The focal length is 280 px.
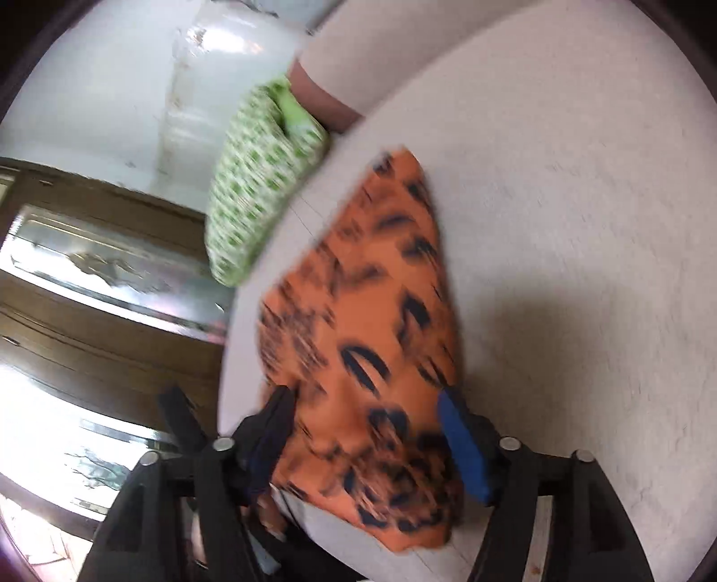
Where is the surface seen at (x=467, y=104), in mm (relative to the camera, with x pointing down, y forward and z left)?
(-207, 200, -103)

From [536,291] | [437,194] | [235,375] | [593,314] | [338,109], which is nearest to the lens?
[593,314]

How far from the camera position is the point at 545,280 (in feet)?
0.392

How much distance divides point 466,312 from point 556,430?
85mm

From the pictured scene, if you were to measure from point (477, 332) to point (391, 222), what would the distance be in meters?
0.089

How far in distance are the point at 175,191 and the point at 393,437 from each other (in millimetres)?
1386

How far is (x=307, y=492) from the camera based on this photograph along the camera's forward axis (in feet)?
0.554

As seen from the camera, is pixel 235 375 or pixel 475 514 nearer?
pixel 475 514

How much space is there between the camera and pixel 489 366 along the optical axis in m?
0.133

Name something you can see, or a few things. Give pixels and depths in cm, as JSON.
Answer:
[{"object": "green checked pillow", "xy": [259, 192], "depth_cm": 51.1}]

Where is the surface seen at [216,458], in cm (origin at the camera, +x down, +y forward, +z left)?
(4.2, 6.6, 4.3)

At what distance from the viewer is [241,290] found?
30.20 inches

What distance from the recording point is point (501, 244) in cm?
14.7

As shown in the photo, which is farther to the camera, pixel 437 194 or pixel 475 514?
pixel 437 194

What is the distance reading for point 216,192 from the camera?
56.9cm

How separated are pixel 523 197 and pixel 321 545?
31.3 cm

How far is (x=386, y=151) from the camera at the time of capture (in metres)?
0.302

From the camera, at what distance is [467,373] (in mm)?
143
